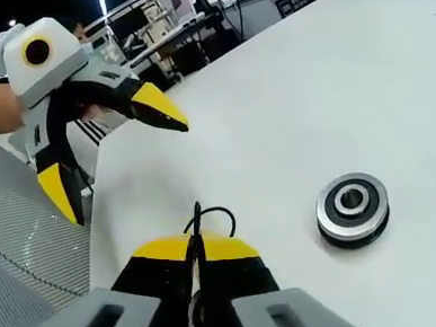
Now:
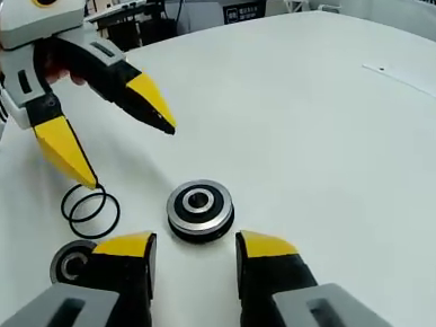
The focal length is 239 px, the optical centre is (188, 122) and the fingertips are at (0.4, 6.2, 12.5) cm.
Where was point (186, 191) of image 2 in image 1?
[337, 189]
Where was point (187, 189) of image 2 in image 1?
[338, 187]
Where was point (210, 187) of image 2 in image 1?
[362, 182]
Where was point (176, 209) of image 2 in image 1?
[327, 211]
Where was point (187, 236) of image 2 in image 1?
[343, 243]
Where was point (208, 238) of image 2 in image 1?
[364, 243]
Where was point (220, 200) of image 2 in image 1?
[375, 196]
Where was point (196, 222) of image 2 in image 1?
[350, 226]
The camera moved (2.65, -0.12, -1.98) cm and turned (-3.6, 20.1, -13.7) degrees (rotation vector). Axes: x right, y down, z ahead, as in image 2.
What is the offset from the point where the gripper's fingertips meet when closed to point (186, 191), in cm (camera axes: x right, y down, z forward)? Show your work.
Same point in image 1: (337, 189)
Lens distortion: too large to triangulate
Depth by eye ≈ 15.3 cm
Right of the camera = (x − centre x) × depth ÷ focal length = (186 − 188) × 15.3 ÷ 239 = -0.1 cm
Down from the camera = (y − centre y) × depth ÷ focal length = (191 − 122) × 15.3 ÷ 239 = 4.4 cm
Offset = (right, down, depth) − fingertips = (-0.1, 4.4, 15.3) − (0.4, 6.2, 12.5) = (-0.5, -1.8, 2.8) cm
Between the fingers? no
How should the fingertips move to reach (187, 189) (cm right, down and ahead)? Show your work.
Same point in image 1: (338, 187)
Lens distortion: too large to triangulate
Depth by eye ≈ 15.4 cm
Right of the camera ≈ -0.1 cm
Down from the camera ≈ 4.5 cm
Offset = (right, down, depth) − fingertips = (-0.1, 4.5, 15.4) − (0.4, 6.2, 12.5) = (-0.5, -1.7, 2.9) cm
Between the fingers? no
